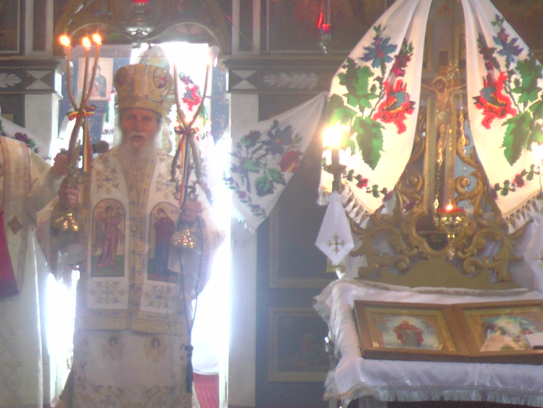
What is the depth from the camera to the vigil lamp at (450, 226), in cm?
380.0
